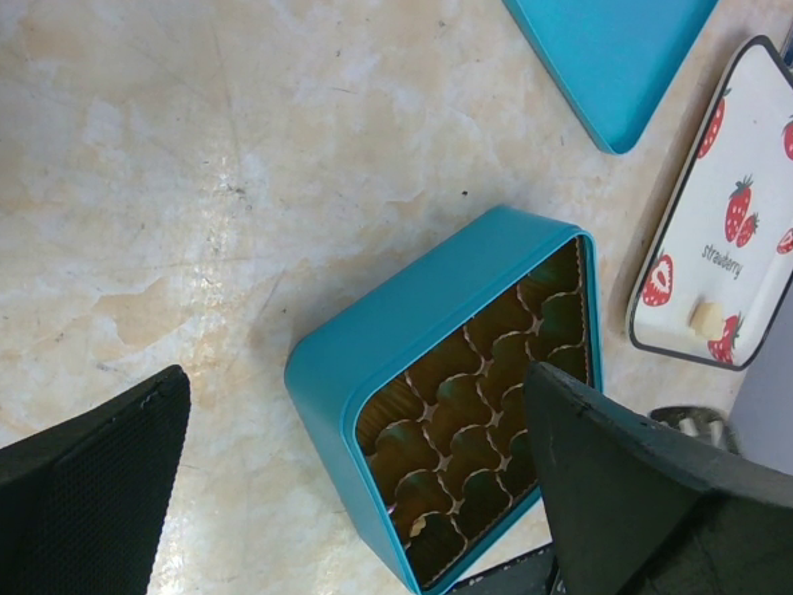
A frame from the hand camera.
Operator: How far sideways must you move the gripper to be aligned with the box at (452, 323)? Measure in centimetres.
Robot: right by 4.6
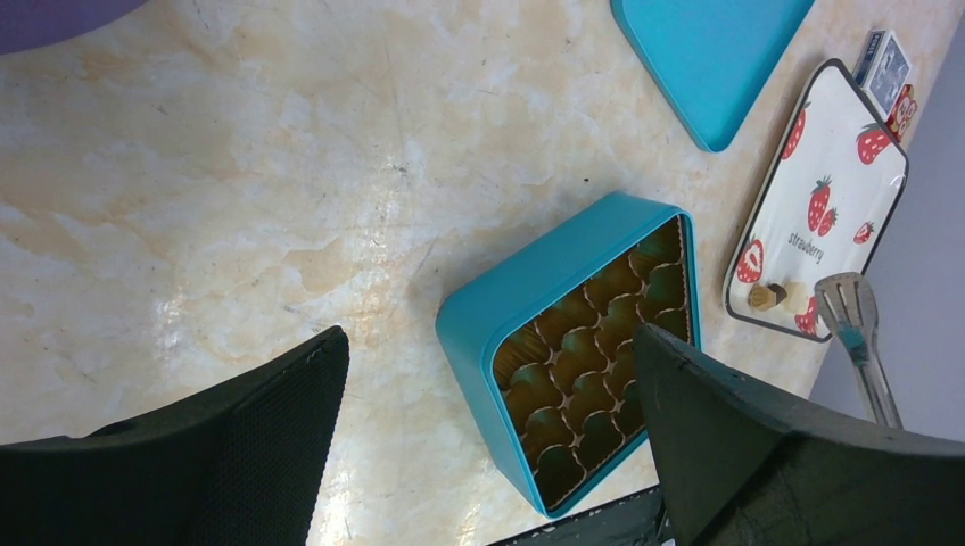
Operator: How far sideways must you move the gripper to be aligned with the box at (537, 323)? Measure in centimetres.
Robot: right by 2.9
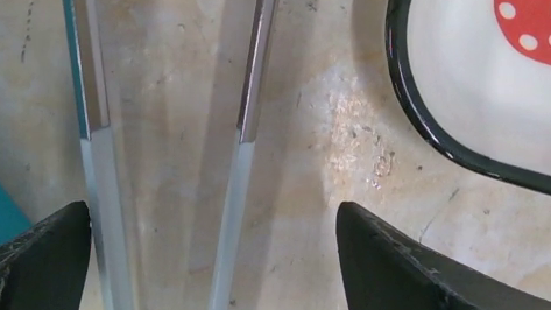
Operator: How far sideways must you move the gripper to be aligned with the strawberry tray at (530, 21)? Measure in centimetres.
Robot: right by 9.8
